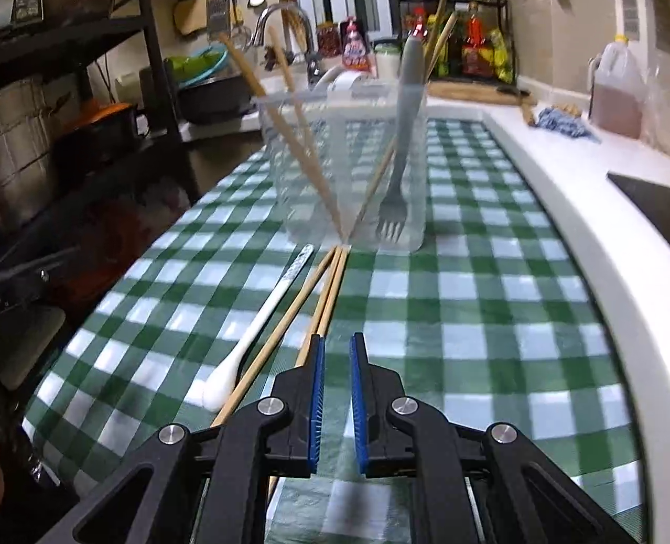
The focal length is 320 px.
Operator: Depth-wise, the point at (x=319, y=527) or the grey fork near (x=401, y=154): which comes first?
Robot: point at (x=319, y=527)
Operator: Is the point at (x=386, y=281) more in the foreground than the point at (x=606, y=284)? (yes/no)
Robot: No
Operator: Going by depth from the camera, is the point at (x=602, y=219) the nearer one relative to the point at (x=108, y=277)? (yes/no)
Robot: Yes
Operator: Do you think the point at (x=147, y=402) or the point at (x=351, y=298) is closer to the camera?
Robot: point at (x=147, y=402)
